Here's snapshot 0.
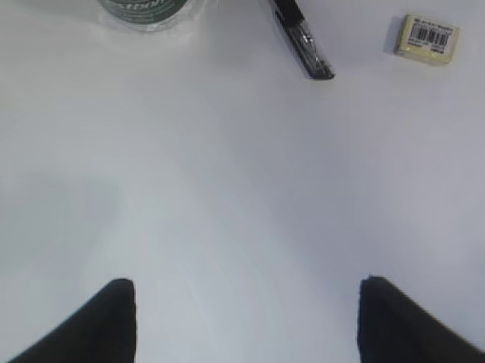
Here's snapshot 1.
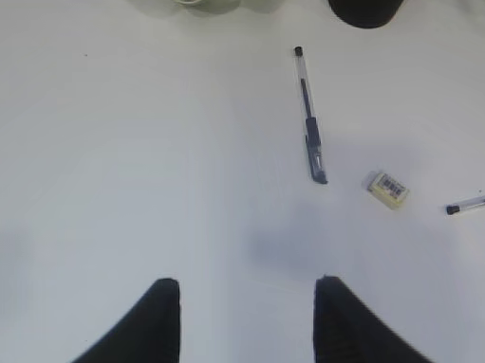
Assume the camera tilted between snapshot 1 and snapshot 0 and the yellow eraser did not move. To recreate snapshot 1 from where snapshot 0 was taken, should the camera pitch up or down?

up

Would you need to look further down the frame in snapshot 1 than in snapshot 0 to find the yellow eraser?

yes

